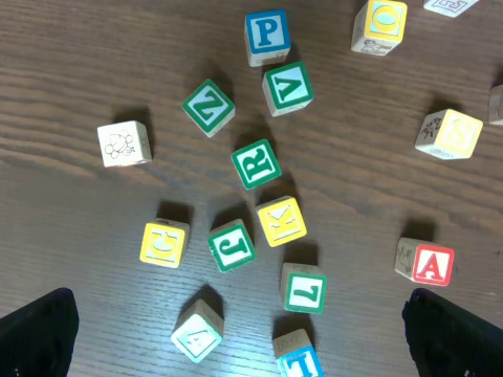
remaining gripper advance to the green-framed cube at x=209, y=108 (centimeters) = 18.3
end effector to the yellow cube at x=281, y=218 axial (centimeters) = 15.0
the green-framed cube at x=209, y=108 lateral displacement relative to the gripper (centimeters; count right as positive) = -2.1
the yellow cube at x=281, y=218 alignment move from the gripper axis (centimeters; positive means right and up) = [3.3, -6.0]
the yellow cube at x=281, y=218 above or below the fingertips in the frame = above
